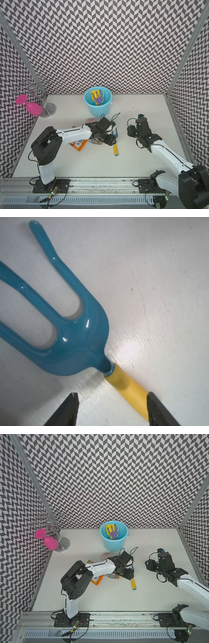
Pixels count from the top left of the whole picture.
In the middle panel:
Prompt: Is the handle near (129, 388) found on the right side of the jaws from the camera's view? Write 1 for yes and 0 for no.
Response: 1

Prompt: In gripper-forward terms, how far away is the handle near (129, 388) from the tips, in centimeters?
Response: 1.5 centimeters.

